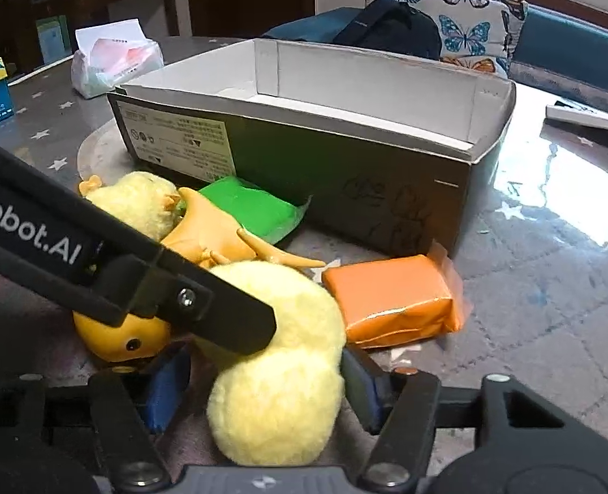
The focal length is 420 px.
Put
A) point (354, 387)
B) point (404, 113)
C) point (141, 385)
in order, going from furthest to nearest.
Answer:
point (404, 113)
point (354, 387)
point (141, 385)

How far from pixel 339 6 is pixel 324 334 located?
2225 millimetres

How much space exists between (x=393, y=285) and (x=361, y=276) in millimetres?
17

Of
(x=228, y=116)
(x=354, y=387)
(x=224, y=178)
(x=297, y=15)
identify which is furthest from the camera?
(x=297, y=15)

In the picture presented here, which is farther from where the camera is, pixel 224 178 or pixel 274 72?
pixel 274 72

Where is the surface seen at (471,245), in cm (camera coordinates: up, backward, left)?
(0.1, -25.5, -10.8)

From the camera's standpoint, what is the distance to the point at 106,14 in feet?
7.74

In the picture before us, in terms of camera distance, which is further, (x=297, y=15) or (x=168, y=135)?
(x=297, y=15)

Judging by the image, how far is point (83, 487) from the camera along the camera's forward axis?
47mm

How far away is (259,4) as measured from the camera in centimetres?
225.9

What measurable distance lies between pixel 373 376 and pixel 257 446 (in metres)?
0.04

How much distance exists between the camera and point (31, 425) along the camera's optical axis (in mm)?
59

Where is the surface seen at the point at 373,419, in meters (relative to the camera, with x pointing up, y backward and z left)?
(-0.043, -0.099, -0.018)

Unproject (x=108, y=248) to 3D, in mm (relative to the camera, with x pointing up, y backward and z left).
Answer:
(0, -71, 36)

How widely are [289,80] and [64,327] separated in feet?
1.12

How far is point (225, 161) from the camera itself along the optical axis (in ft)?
0.89

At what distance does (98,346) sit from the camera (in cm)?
16.3

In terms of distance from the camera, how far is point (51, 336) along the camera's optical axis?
194mm

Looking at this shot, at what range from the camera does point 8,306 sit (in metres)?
0.21

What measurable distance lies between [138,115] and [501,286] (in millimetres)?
279

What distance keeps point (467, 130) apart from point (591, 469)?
0.35 m

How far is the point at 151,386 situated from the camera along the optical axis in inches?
3.69

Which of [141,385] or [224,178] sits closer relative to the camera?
[141,385]
